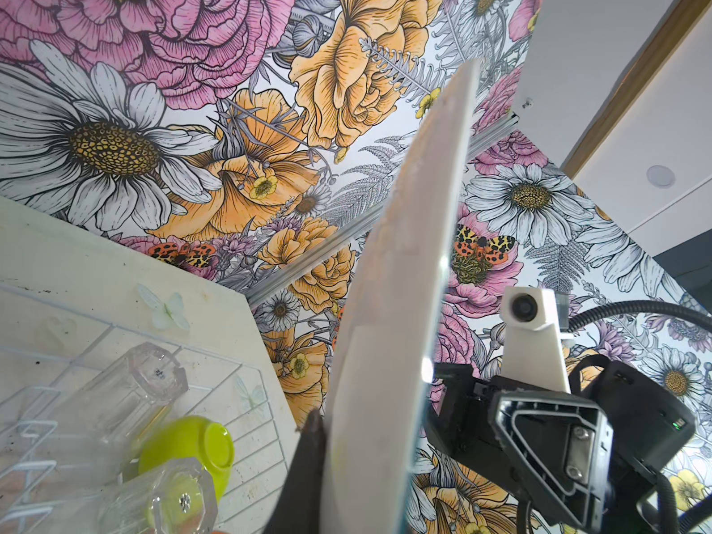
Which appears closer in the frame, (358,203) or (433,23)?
(433,23)

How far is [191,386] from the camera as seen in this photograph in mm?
481

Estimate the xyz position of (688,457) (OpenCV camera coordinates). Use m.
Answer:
(0.667, 0.358, 0.668)

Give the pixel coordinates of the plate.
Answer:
[392, 324]

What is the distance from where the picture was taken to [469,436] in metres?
0.25

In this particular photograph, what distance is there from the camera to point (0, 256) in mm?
308

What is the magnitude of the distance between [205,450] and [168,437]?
0.04 m

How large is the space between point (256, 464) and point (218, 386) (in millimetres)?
143

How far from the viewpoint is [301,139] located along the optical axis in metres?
0.57

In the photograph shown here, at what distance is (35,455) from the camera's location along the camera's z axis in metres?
0.26

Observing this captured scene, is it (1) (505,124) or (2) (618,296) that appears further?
(1) (505,124)

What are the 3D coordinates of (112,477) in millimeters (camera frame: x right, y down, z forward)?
(-256, 207, 306)

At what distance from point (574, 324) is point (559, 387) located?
5.7 cm

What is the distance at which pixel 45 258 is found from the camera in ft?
1.17

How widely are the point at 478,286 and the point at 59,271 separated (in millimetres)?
850

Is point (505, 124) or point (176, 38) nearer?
point (176, 38)

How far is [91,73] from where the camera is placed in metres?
0.32

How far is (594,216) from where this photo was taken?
0.82 m
